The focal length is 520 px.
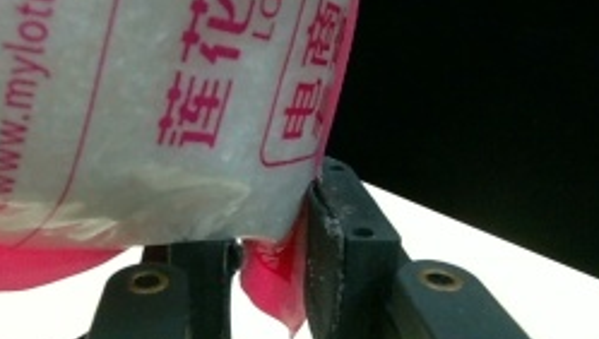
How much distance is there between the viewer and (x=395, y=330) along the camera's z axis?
0.079m

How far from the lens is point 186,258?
0.258 ft

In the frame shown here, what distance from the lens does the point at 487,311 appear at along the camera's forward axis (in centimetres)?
7.0

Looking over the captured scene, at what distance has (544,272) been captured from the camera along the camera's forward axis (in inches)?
12.11

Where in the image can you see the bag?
[34, 51]

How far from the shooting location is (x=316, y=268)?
0.088 m

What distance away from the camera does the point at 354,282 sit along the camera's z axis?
0.259ft

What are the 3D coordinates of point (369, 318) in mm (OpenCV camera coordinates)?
(10, 22, 81)

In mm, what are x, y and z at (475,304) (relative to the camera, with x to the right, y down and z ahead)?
(22, 17, 71)

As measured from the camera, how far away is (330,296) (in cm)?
8.1

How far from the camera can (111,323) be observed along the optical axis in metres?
0.062
